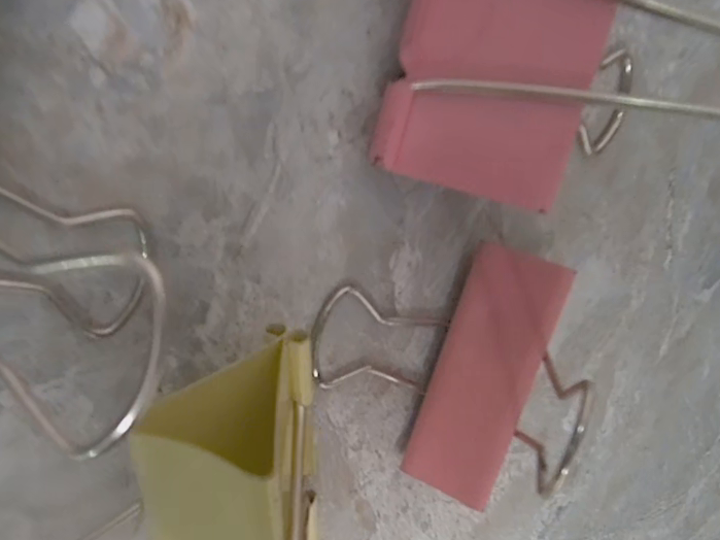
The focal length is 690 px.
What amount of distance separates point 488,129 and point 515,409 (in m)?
0.055

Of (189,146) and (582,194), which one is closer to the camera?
(189,146)

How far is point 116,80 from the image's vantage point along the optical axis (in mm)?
101

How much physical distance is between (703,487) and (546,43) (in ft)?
0.668

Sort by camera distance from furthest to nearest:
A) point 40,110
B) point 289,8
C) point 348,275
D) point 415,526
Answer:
point 415,526, point 348,275, point 289,8, point 40,110

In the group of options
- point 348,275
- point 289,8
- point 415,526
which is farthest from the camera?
point 415,526

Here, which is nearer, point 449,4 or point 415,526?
point 449,4

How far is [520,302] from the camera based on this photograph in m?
0.147

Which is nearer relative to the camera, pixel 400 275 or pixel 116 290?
pixel 116 290

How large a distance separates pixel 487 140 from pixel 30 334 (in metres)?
0.082

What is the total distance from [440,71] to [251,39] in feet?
0.110

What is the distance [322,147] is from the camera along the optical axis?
0.126 metres

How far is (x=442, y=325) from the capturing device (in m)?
0.155

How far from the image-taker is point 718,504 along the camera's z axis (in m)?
0.280

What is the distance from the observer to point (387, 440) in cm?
15.7

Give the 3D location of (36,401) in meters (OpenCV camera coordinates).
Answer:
(-0.051, 0.019, 0.103)

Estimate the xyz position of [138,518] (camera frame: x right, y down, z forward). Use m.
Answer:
(-0.041, 0.043, 0.120)

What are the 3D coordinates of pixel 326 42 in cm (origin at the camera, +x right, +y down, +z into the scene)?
(-0.7, -3.5, 12.2)

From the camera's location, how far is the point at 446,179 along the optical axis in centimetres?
12.8

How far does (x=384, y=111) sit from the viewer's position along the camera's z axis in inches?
5.03

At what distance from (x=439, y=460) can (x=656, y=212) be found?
91 millimetres

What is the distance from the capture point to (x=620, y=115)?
174 mm
